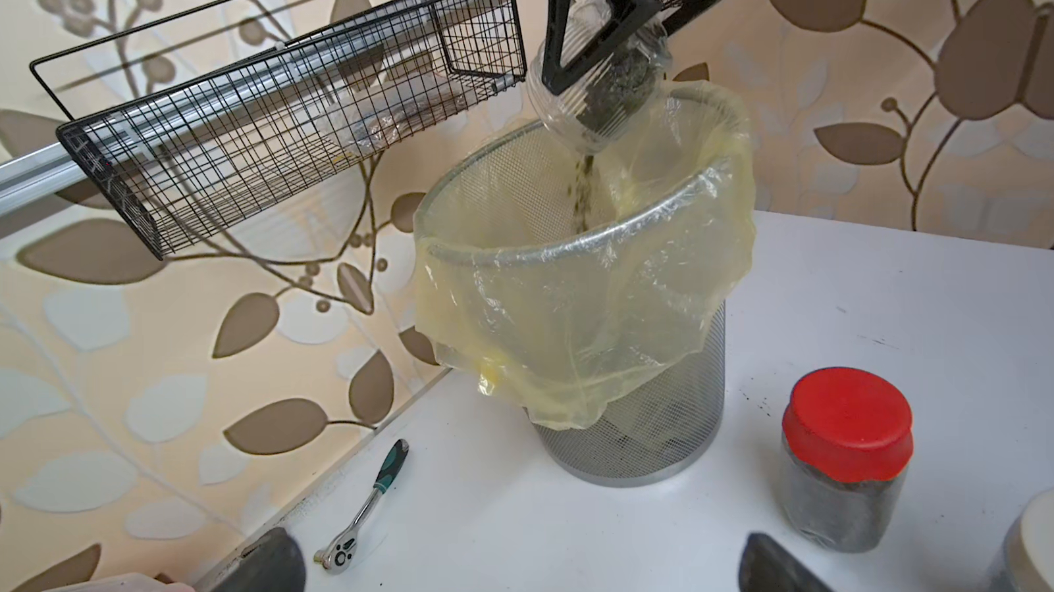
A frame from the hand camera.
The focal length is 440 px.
Actual length of the red-lidded jar, please.
Answer:
5.2 in.
How far does the red-lidded jar lie from the point of view of this shot?
Answer:
11.0 in.
